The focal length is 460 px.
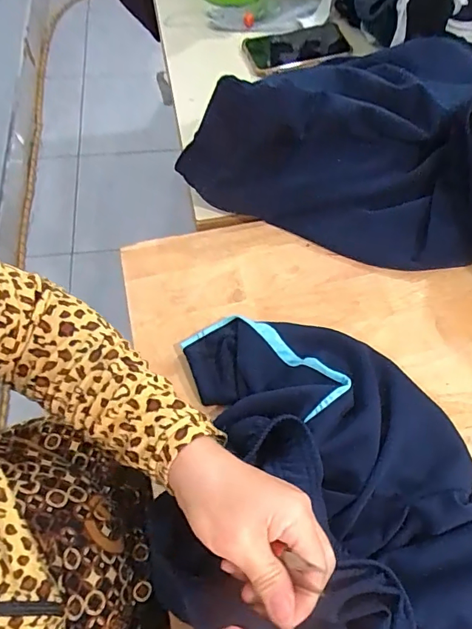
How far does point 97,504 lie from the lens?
37.8 centimetres

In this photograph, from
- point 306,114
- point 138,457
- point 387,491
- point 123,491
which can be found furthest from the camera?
point 306,114

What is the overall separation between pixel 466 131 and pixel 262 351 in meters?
0.339

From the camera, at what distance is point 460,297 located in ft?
1.561

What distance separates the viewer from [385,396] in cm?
41.1

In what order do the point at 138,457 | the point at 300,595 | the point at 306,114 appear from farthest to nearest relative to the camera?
the point at 306,114 > the point at 138,457 > the point at 300,595

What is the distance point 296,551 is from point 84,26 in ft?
6.903

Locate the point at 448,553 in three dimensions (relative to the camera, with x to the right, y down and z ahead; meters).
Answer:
(0.168, 0.192, 0.321)

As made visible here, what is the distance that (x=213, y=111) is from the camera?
1.660 feet

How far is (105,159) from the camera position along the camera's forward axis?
1.687 metres

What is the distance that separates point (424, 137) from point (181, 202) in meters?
1.139

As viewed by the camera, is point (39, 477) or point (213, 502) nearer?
point (213, 502)

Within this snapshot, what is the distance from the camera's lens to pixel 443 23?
65.7 cm

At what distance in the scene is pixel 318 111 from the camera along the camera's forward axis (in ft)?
1.587

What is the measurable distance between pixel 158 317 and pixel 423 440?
0.292m

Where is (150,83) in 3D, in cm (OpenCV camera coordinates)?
(-25.5, -75.7, 175.8)

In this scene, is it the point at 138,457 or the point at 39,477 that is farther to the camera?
the point at 39,477

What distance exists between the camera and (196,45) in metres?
0.743

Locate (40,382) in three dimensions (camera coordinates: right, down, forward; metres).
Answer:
(-0.137, 0.055, 0.367)

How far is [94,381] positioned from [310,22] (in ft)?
2.160

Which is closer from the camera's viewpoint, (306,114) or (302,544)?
(302,544)

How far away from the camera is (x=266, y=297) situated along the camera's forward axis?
501 millimetres

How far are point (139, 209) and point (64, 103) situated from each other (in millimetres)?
474
